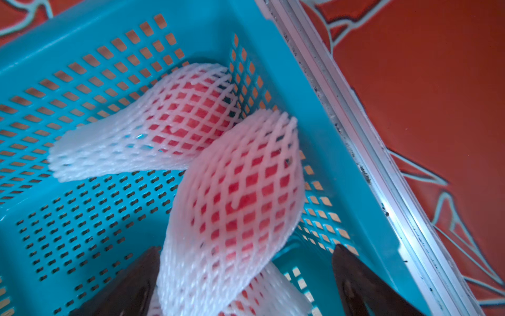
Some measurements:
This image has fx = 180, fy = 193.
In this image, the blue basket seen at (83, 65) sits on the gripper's left.
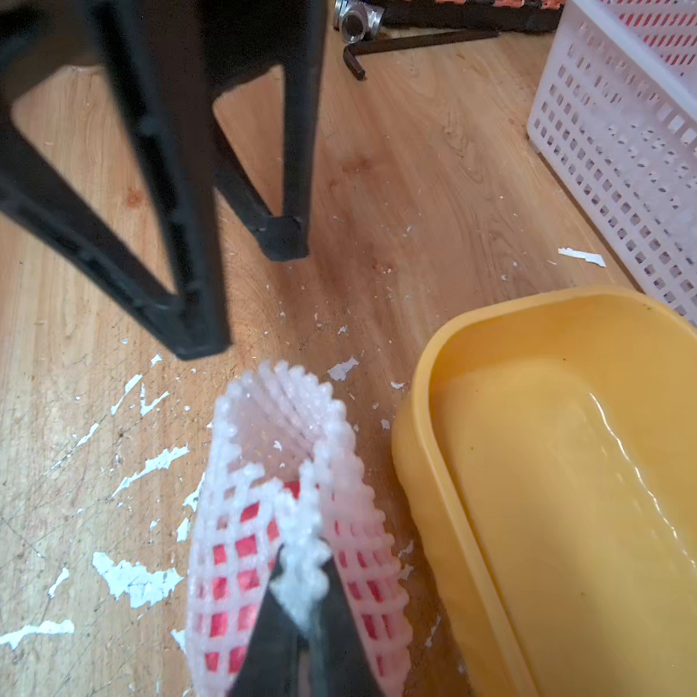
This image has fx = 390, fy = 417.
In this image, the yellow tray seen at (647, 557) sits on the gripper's right.
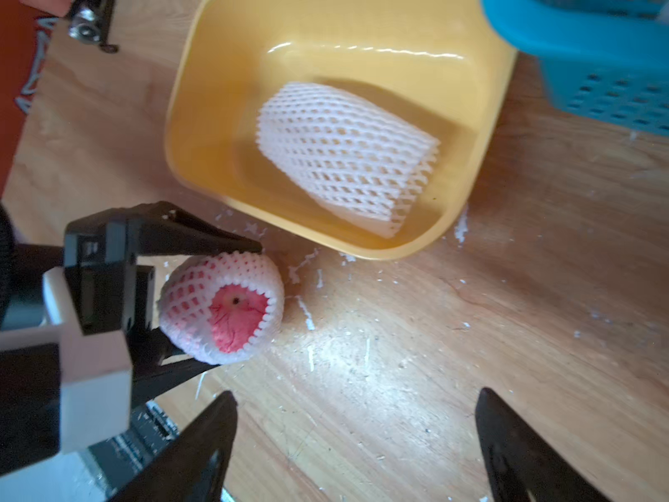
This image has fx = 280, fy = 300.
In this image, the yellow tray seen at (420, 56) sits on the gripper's right.
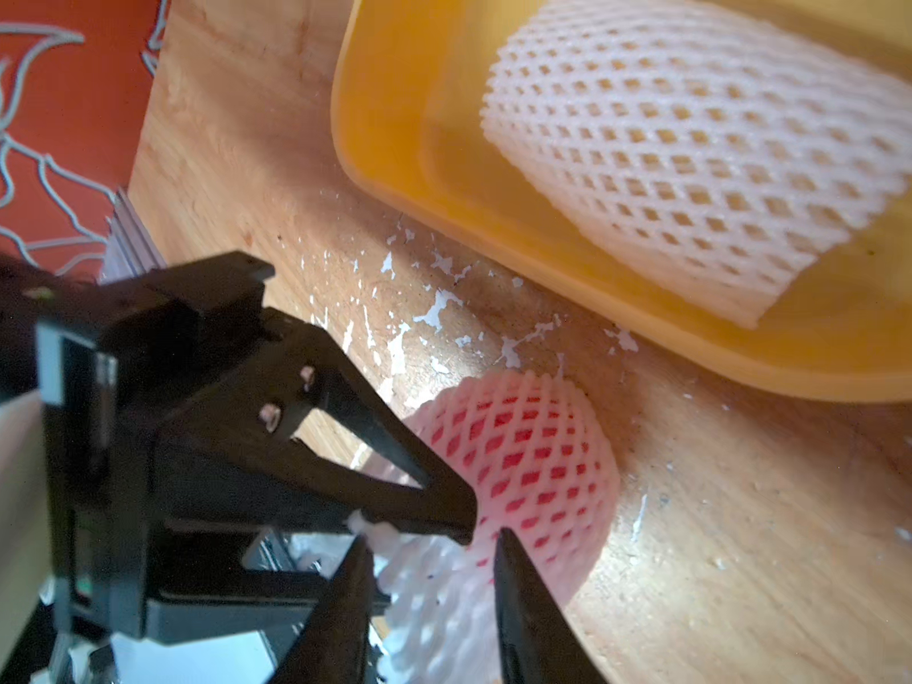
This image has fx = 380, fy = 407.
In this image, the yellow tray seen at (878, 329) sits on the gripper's right.
